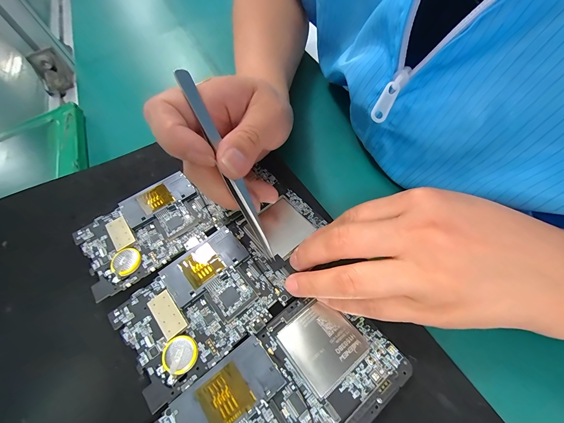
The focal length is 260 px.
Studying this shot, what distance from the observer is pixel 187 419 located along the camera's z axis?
13.9 cm

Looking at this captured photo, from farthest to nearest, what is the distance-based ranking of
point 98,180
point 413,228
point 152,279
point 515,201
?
point 98,180 → point 152,279 → point 515,201 → point 413,228

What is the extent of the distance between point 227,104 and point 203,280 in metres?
0.117

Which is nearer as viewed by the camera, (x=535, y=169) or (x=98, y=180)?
(x=535, y=169)

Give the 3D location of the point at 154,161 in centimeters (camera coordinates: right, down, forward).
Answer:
(-12.3, -4.8, 25.0)

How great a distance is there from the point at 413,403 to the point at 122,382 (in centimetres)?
17.0

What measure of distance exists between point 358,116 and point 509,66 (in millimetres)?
90

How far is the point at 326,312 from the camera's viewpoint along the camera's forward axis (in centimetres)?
16.6

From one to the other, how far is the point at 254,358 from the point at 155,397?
0.059 meters

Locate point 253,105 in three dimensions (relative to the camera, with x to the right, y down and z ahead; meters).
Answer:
(-0.018, -0.067, 0.165)

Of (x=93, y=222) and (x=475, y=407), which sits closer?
(x=475, y=407)

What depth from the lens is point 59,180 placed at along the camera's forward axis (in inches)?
9.56

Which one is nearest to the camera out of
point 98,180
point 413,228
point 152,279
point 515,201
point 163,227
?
point 413,228

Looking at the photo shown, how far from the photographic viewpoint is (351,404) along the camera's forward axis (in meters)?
0.141

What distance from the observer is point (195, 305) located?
0.173 meters

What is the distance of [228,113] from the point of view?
161mm

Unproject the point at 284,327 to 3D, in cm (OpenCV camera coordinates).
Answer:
(0.2, 7.3, 16.4)

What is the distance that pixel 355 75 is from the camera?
0.627 ft

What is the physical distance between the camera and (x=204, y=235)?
20.0 centimetres

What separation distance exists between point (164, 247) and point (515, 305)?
0.212 m

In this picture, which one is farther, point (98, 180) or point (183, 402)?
point (98, 180)

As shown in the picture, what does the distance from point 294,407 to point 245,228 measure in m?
0.116

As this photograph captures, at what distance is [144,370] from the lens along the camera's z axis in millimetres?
156
